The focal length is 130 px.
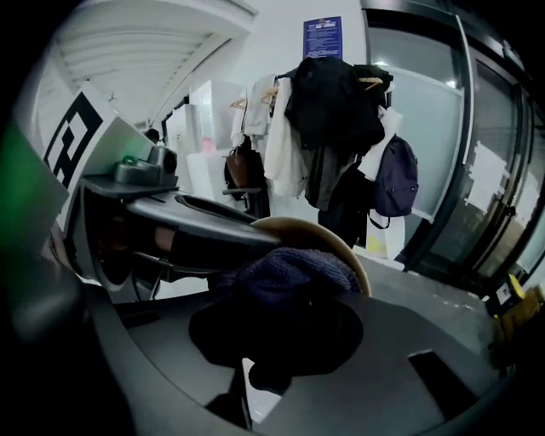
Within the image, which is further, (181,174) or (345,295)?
(181,174)

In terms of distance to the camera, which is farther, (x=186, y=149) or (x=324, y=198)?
(x=186, y=149)

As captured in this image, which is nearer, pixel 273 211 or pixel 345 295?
pixel 345 295

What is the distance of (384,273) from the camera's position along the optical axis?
3.524ft

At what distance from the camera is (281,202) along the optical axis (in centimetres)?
133.4

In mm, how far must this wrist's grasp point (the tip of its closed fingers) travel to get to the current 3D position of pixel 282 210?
1282

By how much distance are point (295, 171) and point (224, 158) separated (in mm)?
710

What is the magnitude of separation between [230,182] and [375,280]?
5.670 feet

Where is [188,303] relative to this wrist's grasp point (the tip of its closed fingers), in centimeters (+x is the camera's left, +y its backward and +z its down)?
(4.3, 5.2, -0.5)

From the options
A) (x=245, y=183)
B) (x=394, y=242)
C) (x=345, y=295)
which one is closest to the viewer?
(x=345, y=295)

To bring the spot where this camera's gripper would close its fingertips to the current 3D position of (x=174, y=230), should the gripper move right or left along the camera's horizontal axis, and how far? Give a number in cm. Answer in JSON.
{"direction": "left", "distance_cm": 4.6}

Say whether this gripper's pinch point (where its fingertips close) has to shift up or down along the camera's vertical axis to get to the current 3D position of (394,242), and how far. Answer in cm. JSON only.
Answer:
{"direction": "down", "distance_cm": 8.6}

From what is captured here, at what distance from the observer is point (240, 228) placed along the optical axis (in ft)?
0.260

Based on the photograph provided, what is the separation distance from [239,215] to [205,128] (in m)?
1.386

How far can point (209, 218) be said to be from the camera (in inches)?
2.89

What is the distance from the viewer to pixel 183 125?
1034 millimetres

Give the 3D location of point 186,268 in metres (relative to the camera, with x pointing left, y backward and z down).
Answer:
(0.053, -0.061, 0.030)

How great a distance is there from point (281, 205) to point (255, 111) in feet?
2.924

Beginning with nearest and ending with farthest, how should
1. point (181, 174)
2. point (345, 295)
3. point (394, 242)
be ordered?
point (345, 295) → point (394, 242) → point (181, 174)

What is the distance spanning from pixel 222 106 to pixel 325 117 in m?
1.026

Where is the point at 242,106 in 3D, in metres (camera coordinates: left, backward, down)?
(0.255, -0.722, -0.767)

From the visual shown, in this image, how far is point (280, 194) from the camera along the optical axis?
837 millimetres

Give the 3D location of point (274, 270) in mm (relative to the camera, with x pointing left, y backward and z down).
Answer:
(2, -75, 33)

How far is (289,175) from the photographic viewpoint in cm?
77.1

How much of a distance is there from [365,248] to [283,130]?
82.0 cm

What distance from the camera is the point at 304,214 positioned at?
4.053 feet

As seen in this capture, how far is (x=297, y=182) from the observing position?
2.885ft
